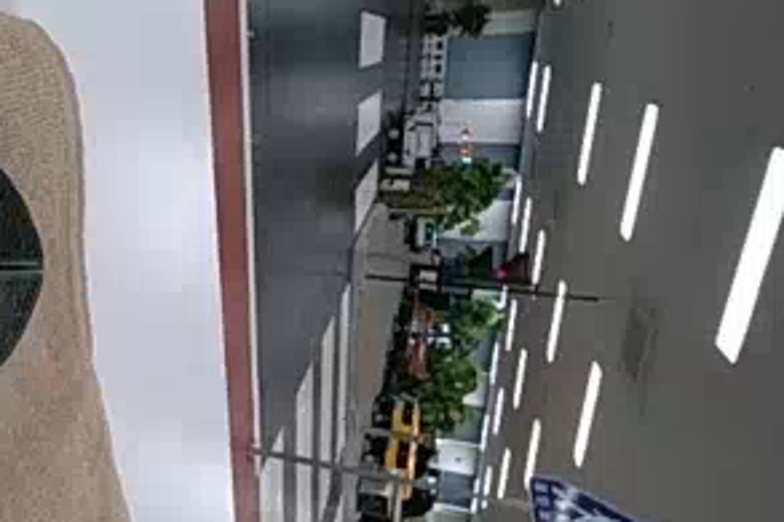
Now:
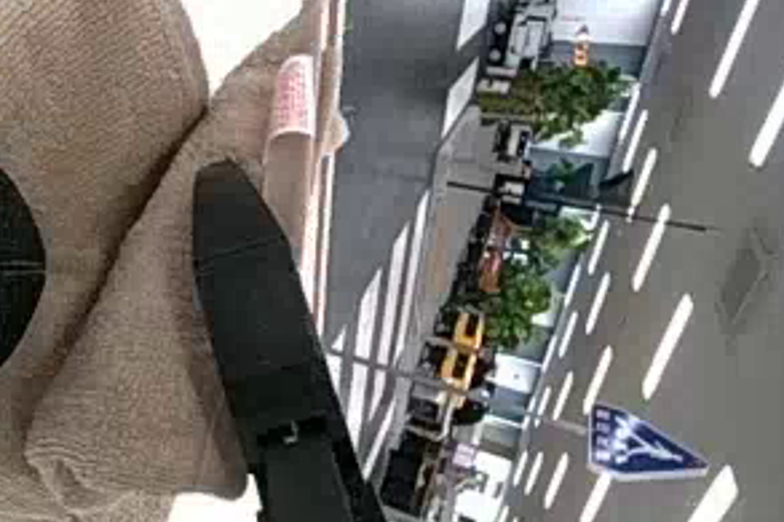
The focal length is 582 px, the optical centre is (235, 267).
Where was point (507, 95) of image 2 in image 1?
[408, 191]
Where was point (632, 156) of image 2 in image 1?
[526, 238]
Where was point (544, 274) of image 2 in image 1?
[467, 355]
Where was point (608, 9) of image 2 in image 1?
[482, 114]
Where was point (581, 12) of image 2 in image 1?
[461, 117]
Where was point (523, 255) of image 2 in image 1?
[445, 339]
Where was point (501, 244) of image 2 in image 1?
[424, 330]
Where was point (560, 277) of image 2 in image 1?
[482, 356]
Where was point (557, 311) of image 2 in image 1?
[485, 390]
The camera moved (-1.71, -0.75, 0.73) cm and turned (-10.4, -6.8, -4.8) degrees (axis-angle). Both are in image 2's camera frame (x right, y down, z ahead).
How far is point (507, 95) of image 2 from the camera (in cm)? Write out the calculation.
Match in image 1: (408, 191)
Lens distortion: small
Without the rotation = (408, 191) rotated by (10.4, 6.8, 4.8) degrees = (506, 93)
Parallax in y = 93 - 95 = -2 px, too small to triangulate
Estimated depth ~ 773.2 cm
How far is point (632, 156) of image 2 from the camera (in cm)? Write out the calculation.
Match in image 1: (526, 238)
Lens distortion: small
Without the rotation = (526, 238) rotated by (10.4, 6.8, 4.8) degrees = (633, 154)
Parallax in y = 154 - 156 = -2 px, too small to triangulate
Estimated depth ~ 754.5 cm
